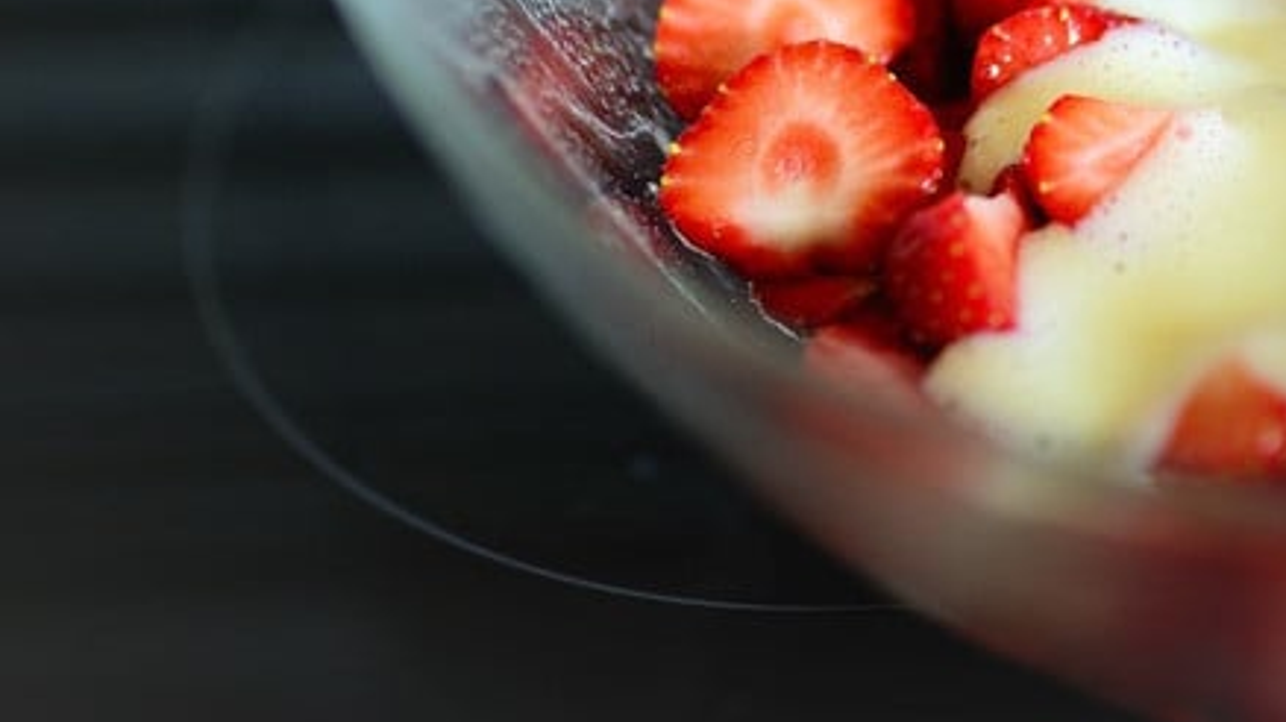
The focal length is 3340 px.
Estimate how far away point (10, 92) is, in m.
0.44
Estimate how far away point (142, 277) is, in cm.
41.1
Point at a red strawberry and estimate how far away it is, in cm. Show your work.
Position in the image: (803, 162)
Endpoints: (667, 212), (932, 118)
Span in the image = √((932 - 667)² + (212 - 118)²) = 281 px
Real span ≈ 3.0 cm
Distance = focal length × real span / span in the image = 3340 × 3.0 / 281 = 35.7 cm
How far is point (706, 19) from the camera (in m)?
0.38
